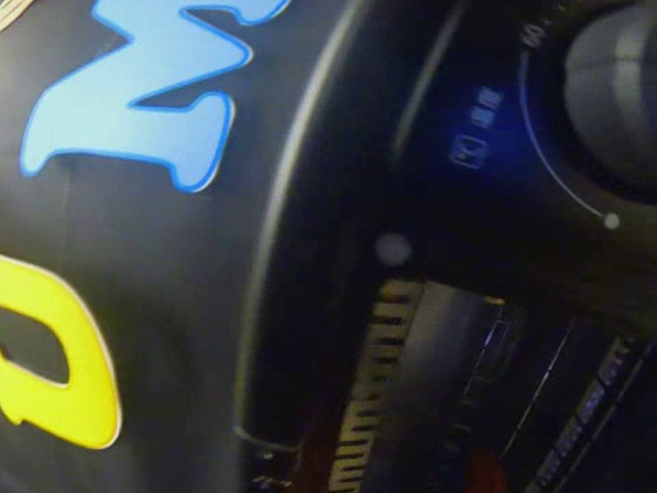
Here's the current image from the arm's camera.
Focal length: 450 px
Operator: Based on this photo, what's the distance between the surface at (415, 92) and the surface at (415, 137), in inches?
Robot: 0.3
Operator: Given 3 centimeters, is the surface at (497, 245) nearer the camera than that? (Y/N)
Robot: N
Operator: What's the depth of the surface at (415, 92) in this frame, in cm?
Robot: 5.6
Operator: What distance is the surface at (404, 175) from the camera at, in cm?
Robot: 5.9
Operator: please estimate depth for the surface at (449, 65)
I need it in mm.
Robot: 55
